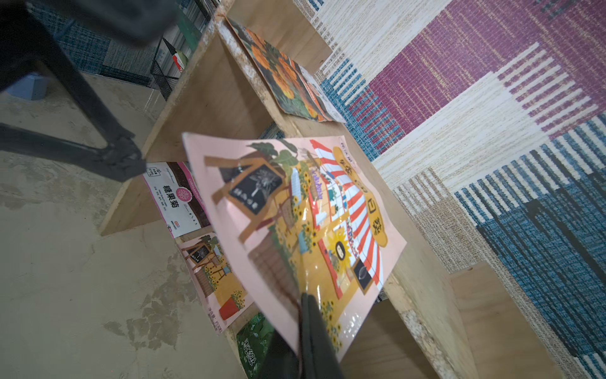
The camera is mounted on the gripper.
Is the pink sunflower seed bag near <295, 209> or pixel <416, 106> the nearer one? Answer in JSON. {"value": "pink sunflower seed bag near <295, 209>"}
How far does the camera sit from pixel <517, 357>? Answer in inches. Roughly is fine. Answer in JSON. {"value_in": 7}
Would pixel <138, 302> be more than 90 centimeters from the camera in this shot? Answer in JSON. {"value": false}
